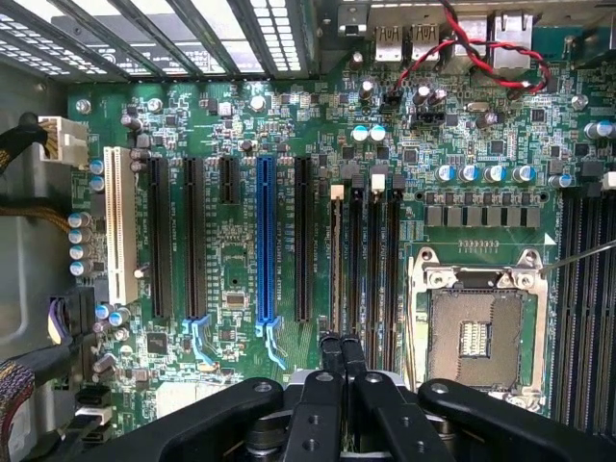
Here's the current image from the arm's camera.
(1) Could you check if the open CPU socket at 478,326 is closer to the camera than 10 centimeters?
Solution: nope
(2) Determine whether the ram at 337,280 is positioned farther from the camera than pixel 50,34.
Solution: yep
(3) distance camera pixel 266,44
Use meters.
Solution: The depth is 0.160 meters.
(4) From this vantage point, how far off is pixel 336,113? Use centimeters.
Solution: The camera is 20.6 centimeters from pixel 336,113.
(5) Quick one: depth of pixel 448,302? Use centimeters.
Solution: 20.9 centimeters or so.
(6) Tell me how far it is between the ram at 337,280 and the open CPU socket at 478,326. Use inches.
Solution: Somewhere around 3.3 inches.
